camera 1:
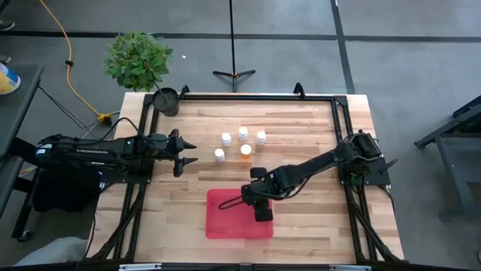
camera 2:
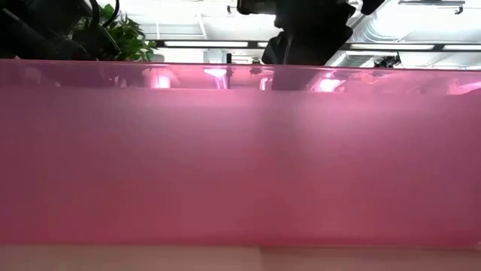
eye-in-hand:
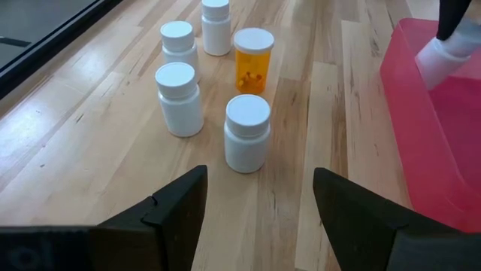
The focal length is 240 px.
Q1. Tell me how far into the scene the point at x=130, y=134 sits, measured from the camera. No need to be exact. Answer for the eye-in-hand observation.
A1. 26 cm

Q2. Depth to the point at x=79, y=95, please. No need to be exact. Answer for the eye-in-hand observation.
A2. 30 cm

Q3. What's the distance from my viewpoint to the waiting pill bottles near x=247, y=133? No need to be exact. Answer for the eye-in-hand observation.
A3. 19 cm

